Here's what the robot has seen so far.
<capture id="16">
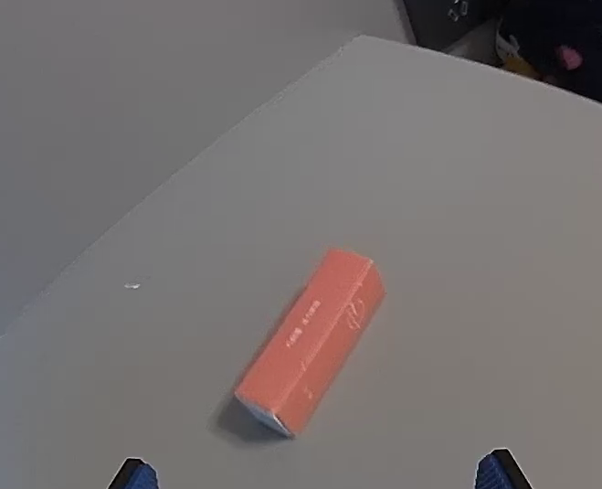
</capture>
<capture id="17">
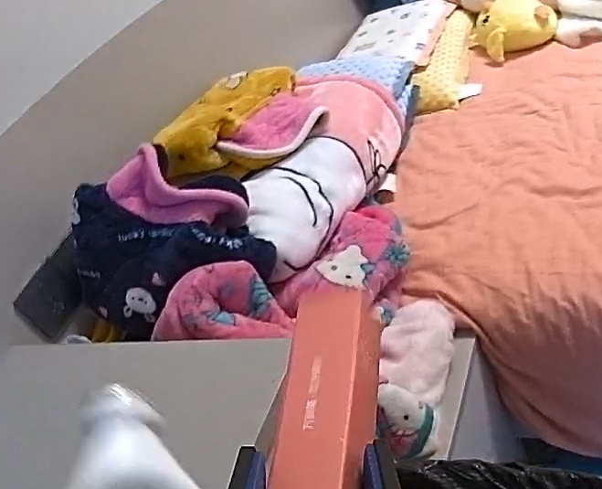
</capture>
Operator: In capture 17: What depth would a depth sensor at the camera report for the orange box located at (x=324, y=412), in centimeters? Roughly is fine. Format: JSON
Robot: {"answer_cm": 12}
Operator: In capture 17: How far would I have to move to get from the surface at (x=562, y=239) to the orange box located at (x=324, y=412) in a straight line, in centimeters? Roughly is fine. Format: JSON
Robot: {"answer_cm": 72}
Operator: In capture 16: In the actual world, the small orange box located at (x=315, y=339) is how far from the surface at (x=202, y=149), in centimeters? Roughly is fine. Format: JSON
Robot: {"answer_cm": 19}
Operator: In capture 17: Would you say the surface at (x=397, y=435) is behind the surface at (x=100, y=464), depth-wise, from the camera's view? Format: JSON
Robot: {"answer": true}
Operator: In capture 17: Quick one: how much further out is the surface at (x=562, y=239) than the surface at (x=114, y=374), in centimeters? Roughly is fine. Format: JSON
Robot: {"answer_cm": 23}
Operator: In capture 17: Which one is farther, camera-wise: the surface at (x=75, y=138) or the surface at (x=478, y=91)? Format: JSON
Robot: {"answer": "surface at (x=478, y=91)"}
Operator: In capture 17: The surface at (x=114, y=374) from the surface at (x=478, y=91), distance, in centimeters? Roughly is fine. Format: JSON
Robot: {"answer_cm": 97}
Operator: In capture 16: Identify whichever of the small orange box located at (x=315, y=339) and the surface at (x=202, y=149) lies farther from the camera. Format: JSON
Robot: {"answer": "surface at (x=202, y=149)"}
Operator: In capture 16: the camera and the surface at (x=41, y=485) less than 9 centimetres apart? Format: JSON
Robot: {"answer": false}
